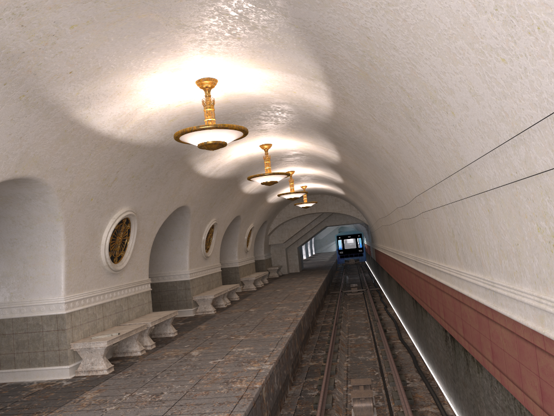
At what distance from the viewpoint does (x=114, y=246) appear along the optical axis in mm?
9225

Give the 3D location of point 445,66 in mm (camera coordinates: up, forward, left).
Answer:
(900, 3190, -1074)

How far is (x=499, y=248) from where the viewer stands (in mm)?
3912

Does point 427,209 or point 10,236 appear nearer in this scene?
point 427,209

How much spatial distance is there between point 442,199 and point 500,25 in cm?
337

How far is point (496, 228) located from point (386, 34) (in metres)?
1.69

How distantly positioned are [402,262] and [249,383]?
6817mm

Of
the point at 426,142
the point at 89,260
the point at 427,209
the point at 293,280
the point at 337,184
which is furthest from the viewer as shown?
the point at 293,280

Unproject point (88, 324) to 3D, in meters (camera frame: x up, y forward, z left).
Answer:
(-1.93, 8.24, 3.12)

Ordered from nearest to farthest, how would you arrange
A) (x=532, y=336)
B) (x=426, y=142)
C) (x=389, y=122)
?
1. (x=532, y=336)
2. (x=426, y=142)
3. (x=389, y=122)

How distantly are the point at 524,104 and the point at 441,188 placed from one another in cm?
283

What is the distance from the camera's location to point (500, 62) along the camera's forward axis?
2519mm

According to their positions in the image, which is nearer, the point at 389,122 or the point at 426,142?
the point at 426,142

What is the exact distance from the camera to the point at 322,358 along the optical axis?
37.8 feet

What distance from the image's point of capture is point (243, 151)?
38.7 feet

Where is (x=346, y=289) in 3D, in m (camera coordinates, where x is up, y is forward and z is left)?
(-4.35, 26.74, -3.73)

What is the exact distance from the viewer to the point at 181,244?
534 inches

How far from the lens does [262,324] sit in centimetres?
1081

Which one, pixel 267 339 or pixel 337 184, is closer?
pixel 267 339

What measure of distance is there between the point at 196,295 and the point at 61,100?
349 inches

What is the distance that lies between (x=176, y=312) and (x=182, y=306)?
9.84 feet

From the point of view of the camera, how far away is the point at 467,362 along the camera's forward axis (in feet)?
20.5

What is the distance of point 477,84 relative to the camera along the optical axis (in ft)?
9.62
